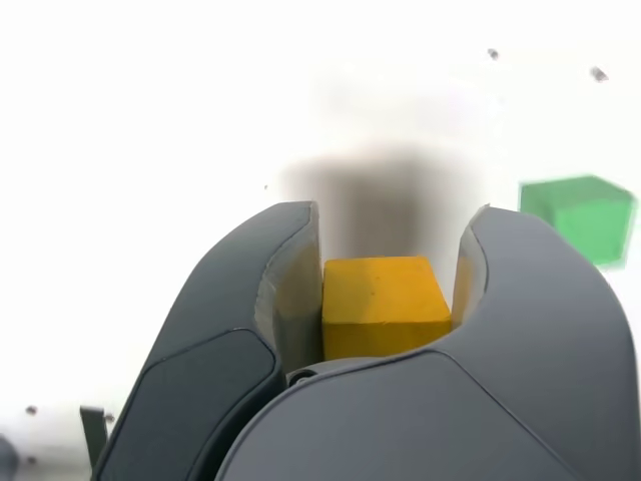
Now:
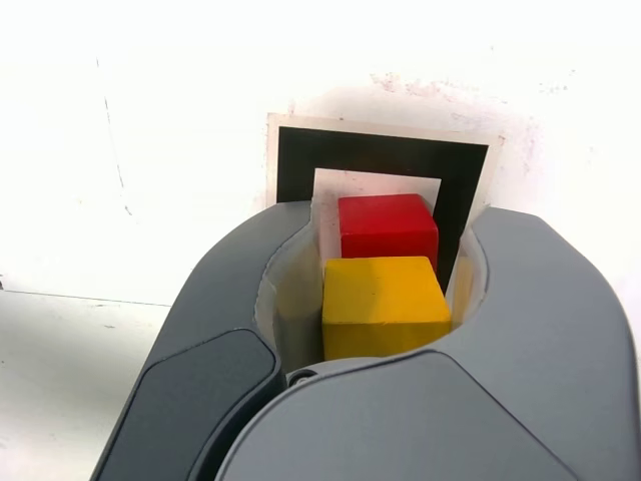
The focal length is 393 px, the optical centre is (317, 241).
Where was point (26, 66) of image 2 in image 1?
hidden
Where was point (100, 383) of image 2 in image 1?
out of view
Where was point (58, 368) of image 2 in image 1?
out of view
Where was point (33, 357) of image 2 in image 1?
out of view
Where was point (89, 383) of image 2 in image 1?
out of view
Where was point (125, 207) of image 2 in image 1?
out of view
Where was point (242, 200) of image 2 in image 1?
out of view
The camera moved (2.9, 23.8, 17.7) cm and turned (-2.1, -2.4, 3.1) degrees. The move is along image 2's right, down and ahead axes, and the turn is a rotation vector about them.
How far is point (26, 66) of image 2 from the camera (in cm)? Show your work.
Same point in image 1: hidden, so can't triangulate
Estimated depth ~ 16.8 cm
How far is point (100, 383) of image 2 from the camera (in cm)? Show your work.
Same point in image 1: out of view, so can't triangulate
Estimated depth ~ 26.3 cm
